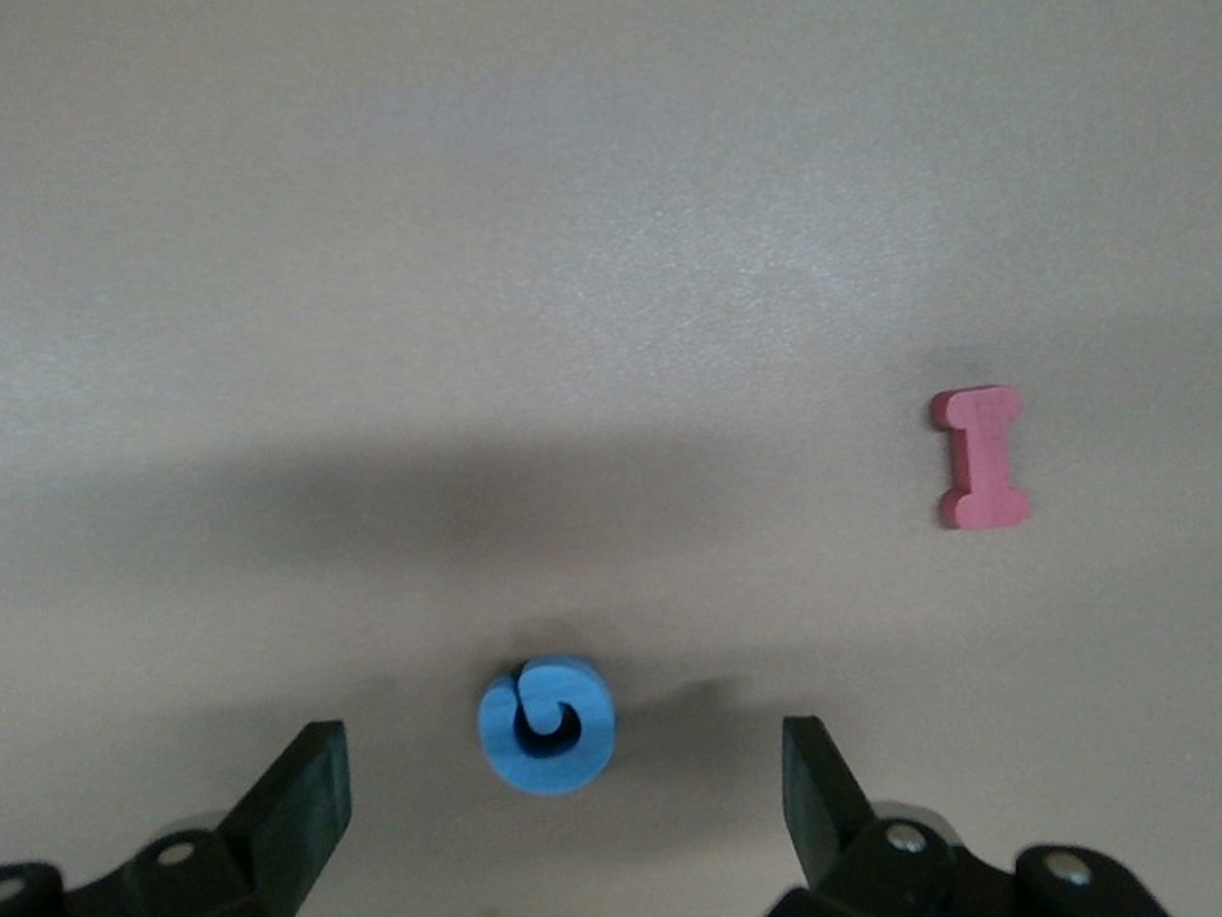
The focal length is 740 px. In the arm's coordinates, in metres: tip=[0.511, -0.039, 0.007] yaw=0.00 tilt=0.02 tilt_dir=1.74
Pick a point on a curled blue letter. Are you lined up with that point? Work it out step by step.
Curled blue letter: pixel (545, 726)
Where the gripper would land: (567, 720)
Offset right in the picture ≈ -0.005 m
Offset up in the picture ≈ -0.002 m
Picture right, in the arm's axes = (cos(yaw), sin(yaw)) = (cos(0.00), sin(0.00)) = (1.000, 0.000)
Picture up, in the arm's axes = (-sin(yaw), cos(yaw)) = (0.000, 1.000)
Move = offset right × picture right + offset up × picture up = -0.005 × (1.000, 0.000) + (-0.002) × (0.000, 1.000) = (-0.005, -0.002) m
Target = tip + move = (0.511, -0.039) + (-0.005, -0.002) = (0.506, -0.041) m
Length of the move = √((-0.005)² + (-0.002)²) = 0.005 m
Lined up (within 0.02 m)? 0.005 < 0.02, so yes
